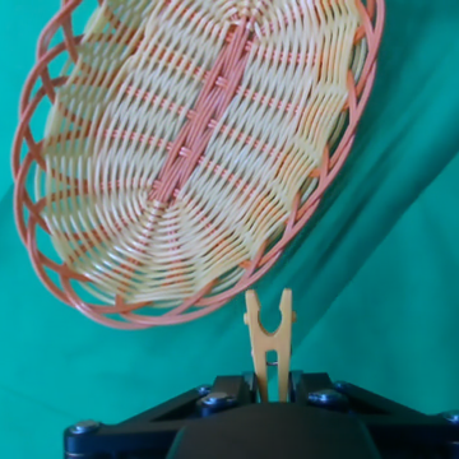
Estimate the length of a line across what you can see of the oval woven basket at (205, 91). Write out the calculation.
Actual span ≈ 15.6 cm
Edges: (12, 164), (342, 164)
Apparent span = 342 − 12 = 330 px
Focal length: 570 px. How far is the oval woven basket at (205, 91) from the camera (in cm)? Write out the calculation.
Depth = focal length × actual span / apparent span = 570 × 15.6 / 330 = 26.9 cm
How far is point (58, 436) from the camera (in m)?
0.340
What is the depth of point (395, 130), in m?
0.282
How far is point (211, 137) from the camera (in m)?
0.290
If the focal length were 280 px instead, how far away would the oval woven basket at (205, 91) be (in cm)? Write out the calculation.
Depth = focal length × actual span / apparent span = 280 × 15.6 / 330 = 13.2 cm
